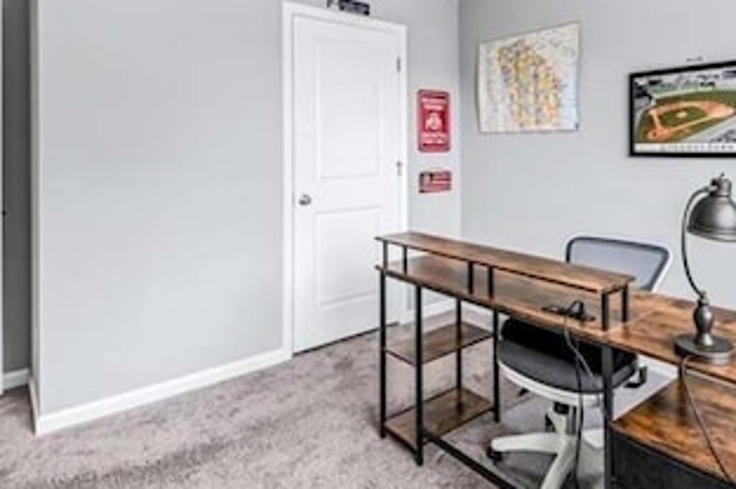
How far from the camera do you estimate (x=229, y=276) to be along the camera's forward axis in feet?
10.3

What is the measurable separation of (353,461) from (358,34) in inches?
92.6

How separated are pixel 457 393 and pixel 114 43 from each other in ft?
7.36

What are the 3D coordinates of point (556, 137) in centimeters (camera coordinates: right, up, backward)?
(117, 66, -308)

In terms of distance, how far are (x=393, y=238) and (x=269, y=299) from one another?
49.0 inches

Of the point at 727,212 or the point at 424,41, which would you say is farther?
the point at 424,41

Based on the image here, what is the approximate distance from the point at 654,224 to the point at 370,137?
1.82 meters

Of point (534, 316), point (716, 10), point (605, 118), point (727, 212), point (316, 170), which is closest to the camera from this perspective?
point (727, 212)

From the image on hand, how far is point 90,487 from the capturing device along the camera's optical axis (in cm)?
240

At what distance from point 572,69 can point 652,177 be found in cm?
81

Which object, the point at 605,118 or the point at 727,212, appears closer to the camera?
the point at 727,212

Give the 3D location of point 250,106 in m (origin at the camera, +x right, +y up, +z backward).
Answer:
(-0.60, 0.78, -3.04)

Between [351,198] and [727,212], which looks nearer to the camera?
[727,212]

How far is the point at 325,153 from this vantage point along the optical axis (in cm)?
333

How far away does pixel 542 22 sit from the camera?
3.02 m

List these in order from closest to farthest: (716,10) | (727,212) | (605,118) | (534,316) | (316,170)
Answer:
(727,212) < (534,316) < (716,10) < (605,118) < (316,170)

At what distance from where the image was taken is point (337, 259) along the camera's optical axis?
3500mm

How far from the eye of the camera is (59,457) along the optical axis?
2628 millimetres

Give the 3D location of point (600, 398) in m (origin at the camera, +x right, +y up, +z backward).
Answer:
(0.75, -0.47, -1.68)

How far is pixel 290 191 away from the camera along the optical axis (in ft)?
10.7

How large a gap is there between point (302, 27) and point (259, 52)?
31 centimetres

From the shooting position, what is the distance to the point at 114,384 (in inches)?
115

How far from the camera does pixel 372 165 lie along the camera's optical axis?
3526mm
